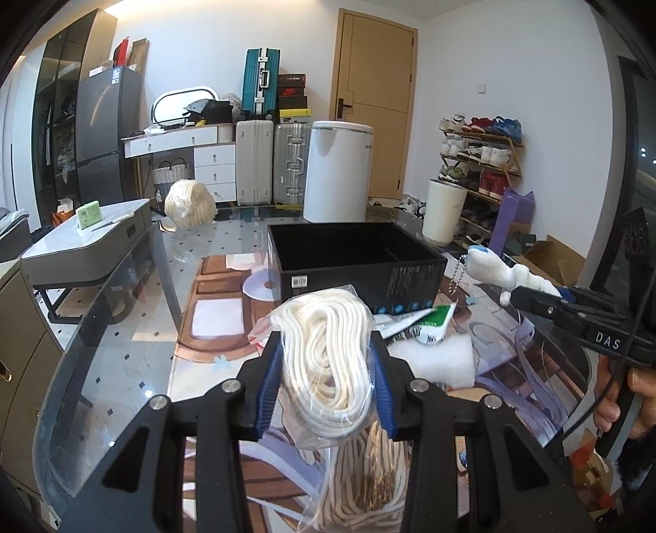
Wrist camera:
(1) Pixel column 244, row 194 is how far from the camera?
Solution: About 189.7 centimeters
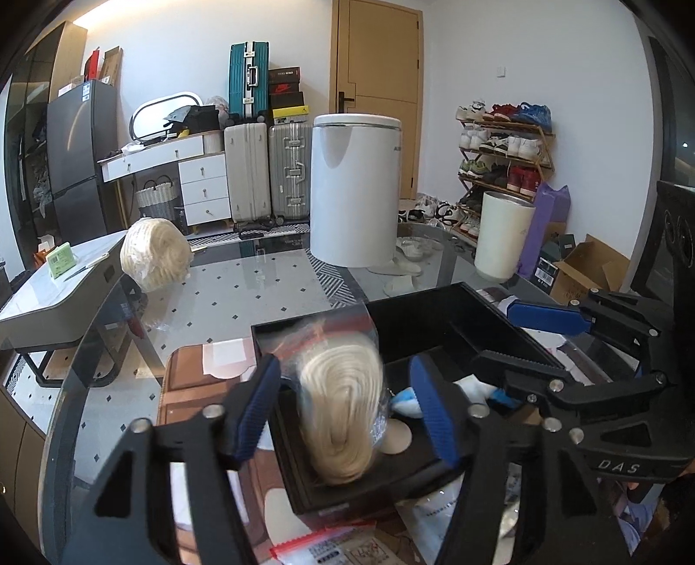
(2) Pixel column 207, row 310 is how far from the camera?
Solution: About 29.7 centimeters
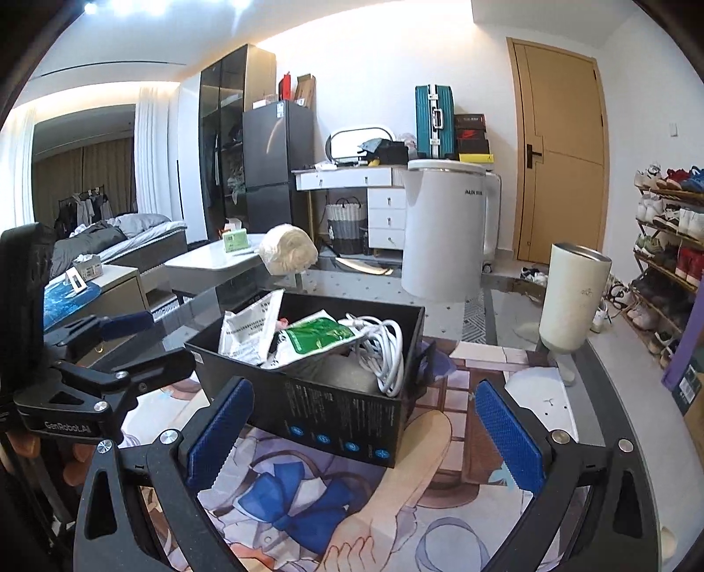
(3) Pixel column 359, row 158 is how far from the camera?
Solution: About 194.9 centimeters
